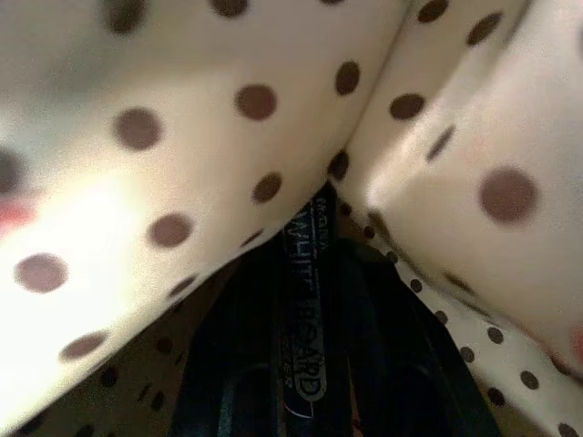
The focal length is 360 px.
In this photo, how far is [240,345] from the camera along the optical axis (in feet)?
0.204

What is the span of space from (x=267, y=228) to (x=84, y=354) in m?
0.041

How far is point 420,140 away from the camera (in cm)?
6.0

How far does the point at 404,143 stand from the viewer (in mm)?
61

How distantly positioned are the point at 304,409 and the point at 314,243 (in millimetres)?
44

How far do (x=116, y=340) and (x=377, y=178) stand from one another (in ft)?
0.187

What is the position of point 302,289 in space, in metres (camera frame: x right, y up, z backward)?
(0.004, -0.018, -0.090)

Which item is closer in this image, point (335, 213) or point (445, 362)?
point (445, 362)

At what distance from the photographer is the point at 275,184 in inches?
2.52

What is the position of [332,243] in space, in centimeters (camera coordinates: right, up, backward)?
(1.1, -0.6, -8.9)

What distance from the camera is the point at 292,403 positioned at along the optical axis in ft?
0.309

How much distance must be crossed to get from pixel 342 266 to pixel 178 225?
0.040 metres

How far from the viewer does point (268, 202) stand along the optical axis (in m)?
0.066

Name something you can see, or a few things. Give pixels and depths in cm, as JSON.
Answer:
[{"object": "pouch", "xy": [306, 309], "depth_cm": 9.0}]

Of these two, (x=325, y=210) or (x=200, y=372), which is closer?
(x=200, y=372)

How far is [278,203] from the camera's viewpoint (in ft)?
0.226

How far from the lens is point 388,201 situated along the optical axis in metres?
0.067
